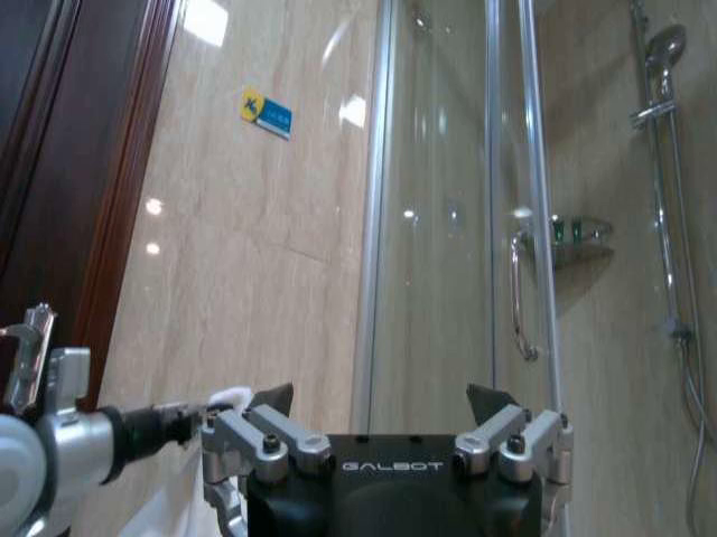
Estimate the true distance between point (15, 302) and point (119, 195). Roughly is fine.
Just about 0.23 m.
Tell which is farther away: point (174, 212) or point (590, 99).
My answer is point (590, 99).
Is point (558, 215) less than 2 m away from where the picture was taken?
yes
